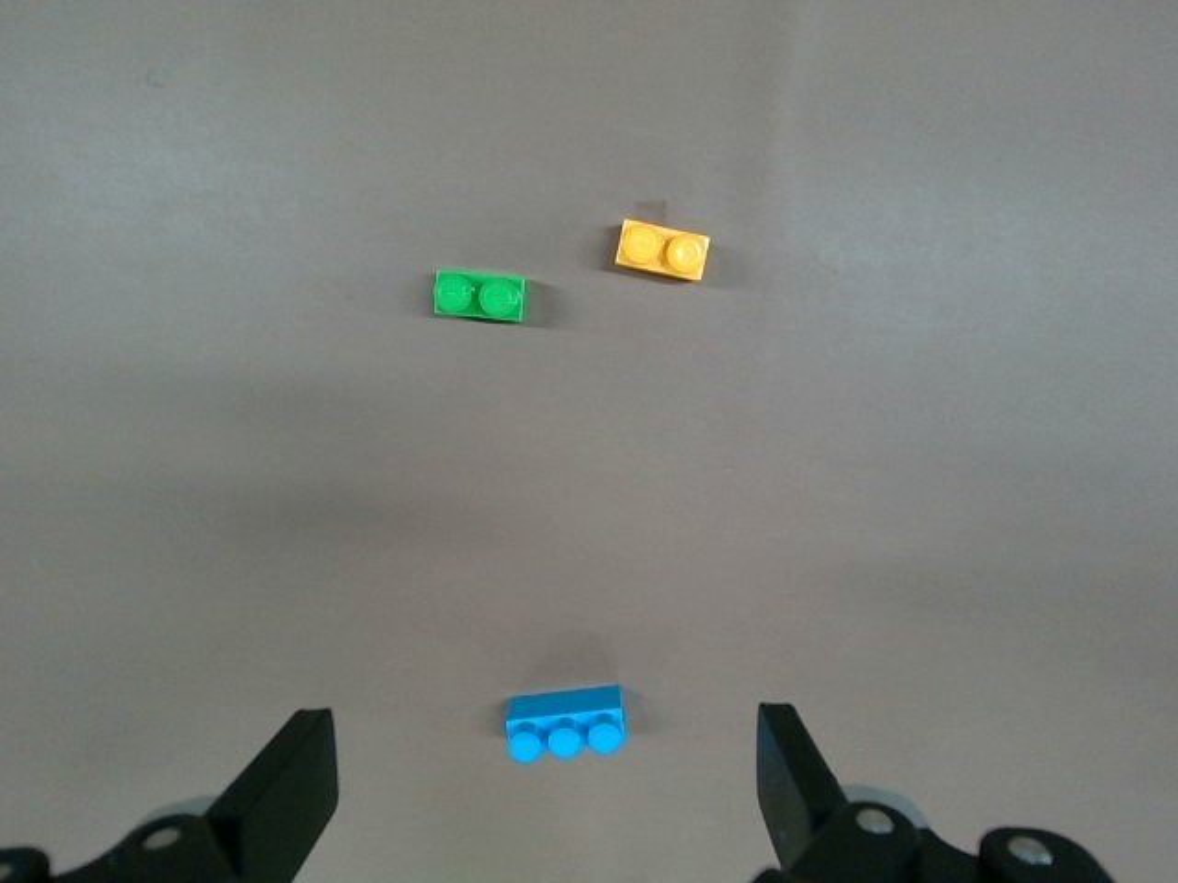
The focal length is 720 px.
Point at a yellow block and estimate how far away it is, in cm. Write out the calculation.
Position in the image: (648, 247)
Opposite edges: (618, 241), (706, 260)
Apparent size = √((706 − 618)² + (260 − 241)²) = 90 px
Actual size ≈ 6.2 cm
Depth = focal length × actual size / apparent size = 720 × 6.2 / 90 = 49.6 cm
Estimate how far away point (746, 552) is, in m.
0.582
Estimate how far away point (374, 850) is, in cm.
63.5
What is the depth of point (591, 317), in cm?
54.6
